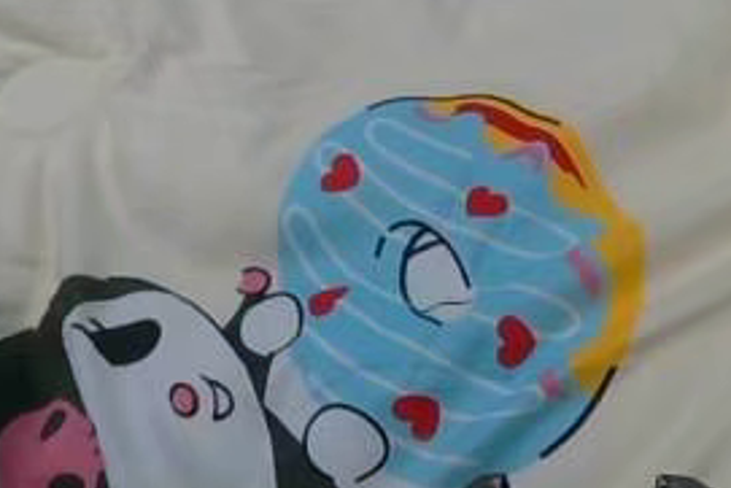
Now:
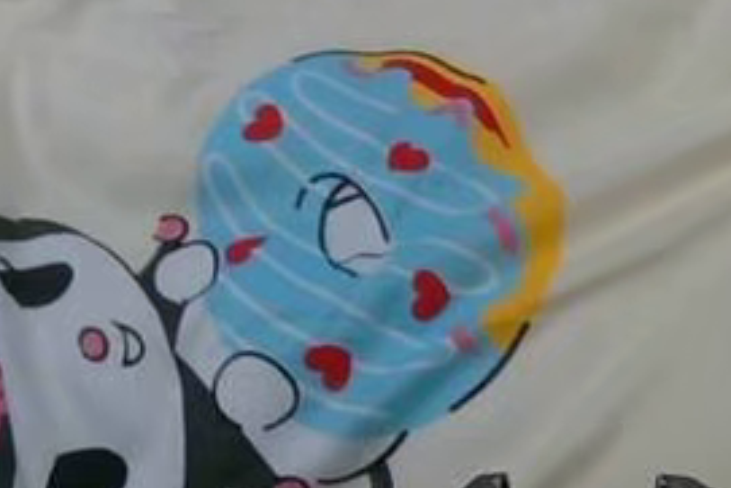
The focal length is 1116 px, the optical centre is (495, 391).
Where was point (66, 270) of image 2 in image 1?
[154, 328]
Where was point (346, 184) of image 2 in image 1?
[425, 231]
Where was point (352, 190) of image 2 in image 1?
[430, 236]
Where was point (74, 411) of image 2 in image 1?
[167, 466]
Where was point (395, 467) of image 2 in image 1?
out of view
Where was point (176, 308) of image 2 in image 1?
[263, 361]
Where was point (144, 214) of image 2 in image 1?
[227, 268]
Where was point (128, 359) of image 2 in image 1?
[218, 414]
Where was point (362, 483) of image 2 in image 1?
out of view
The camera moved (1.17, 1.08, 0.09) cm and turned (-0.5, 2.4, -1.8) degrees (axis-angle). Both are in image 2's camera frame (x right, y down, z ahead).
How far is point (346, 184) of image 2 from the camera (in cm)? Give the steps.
Match in image 1: (425, 231)
Lens distortion: small
Without the rotation = (425, 231) rotated by (0.5, -2.4, 1.8) degrees = (383, 218)
Disparity in x = 383 - 346 = 37 px
Pixels from centre = 383 - 495 = -112 px
Depth = (focal length * move right - pixels from centre * move ahead) / disparity = (1116 * 1.17 - (-112) * 0.09) / 37 = (1305.72 - (-10.08)) / 37 = 1315.8 / 37 = 35.6 cm
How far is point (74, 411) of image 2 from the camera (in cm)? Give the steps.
Match in image 1: (167, 466)
Lens distortion: small
Without the rotation = (167, 466) rotated by (0.5, -2.4, 1.8) degrees = (114, 446)
Disparity in x = 114 - 74 = 40 px
Pixels from centre = 114 - 495 = -381 px
Depth = (focal length * move right - pixels from centre * move ahead) / disparity = (1116 * 1.17 - (-381) * 0.09) / 40 = (1305.72 - (-34.29)) / 40 = 1340.01 / 40 = 33.5 cm
